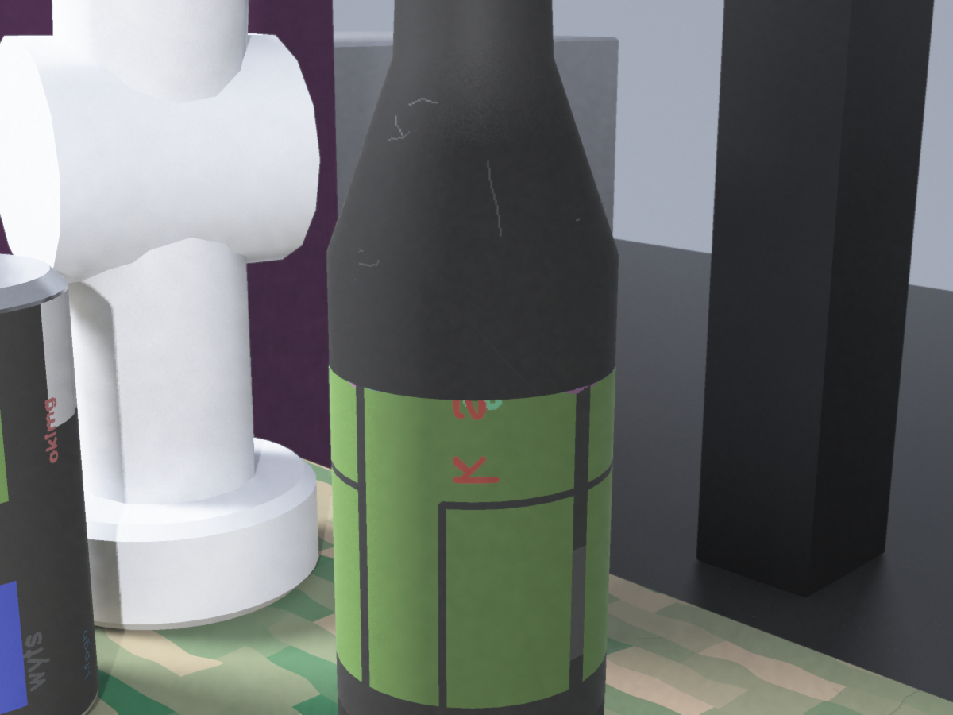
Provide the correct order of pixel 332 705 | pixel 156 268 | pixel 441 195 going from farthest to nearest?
pixel 156 268 > pixel 332 705 > pixel 441 195

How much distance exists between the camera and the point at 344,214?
262 millimetres

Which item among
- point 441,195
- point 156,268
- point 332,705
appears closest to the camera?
point 441,195

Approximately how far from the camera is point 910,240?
2337mm

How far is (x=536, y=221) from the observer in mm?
247

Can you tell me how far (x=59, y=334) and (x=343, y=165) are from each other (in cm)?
120.8

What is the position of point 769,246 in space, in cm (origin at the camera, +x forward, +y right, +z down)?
(223.0, 49.3, -18.7)

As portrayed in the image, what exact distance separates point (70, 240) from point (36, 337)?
65mm

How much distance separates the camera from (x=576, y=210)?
254mm

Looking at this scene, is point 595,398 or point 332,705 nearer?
point 595,398

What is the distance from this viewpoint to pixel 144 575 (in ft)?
1.313

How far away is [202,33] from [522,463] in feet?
0.626

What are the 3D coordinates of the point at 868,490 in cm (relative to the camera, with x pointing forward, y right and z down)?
(239.9, 71.0, 24.1)

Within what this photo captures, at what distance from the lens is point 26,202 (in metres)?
0.396

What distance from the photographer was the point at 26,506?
0.323 metres

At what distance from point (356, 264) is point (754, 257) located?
2067 millimetres

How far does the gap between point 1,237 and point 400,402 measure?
102.8 centimetres

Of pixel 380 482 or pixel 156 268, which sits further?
pixel 156 268

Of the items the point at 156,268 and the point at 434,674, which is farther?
the point at 156,268

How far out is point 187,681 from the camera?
37.8cm

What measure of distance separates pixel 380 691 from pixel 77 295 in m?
0.192

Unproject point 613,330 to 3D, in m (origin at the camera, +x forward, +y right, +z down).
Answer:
(0.268, 0.028, -0.006)

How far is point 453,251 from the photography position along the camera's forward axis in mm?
244
